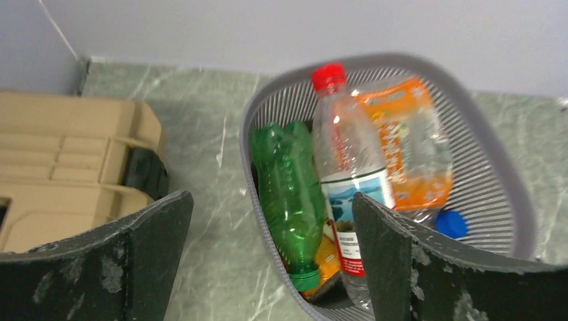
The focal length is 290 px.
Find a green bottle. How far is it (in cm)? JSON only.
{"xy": [291, 195], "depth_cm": 26.8}
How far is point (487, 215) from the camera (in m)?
0.29
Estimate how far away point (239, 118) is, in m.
0.59
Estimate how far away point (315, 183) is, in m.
0.28
